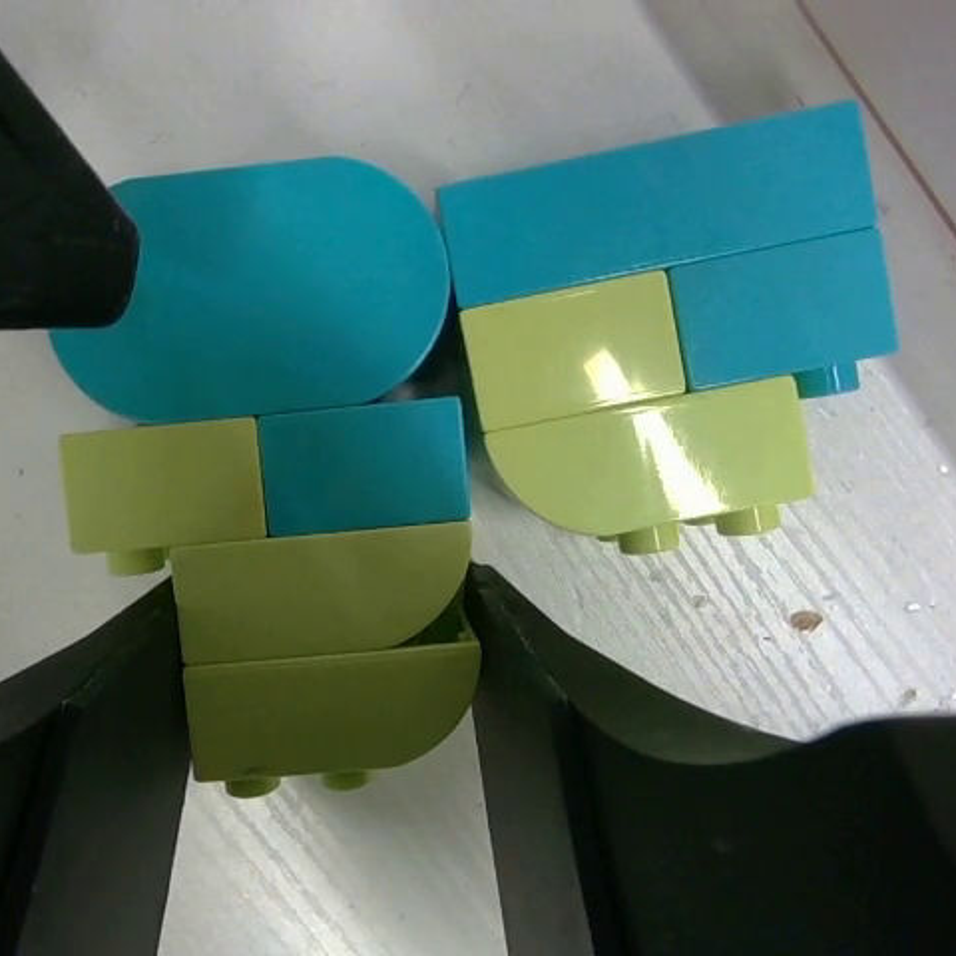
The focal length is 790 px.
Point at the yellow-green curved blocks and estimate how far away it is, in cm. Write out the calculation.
Pixel: (323, 688)
Edges: (191, 734), (474, 685)
Size in pixels = √((474 - 191)² + (734 - 685)²) = 287 px
Real size ≈ 4.5 cm
Distance from the camera = focal length × real size / size in pixels = 790 × 4.5 / 287 = 12.4 cm
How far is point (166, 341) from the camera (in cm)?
12.0
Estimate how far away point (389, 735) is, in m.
0.124
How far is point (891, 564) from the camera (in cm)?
14.7
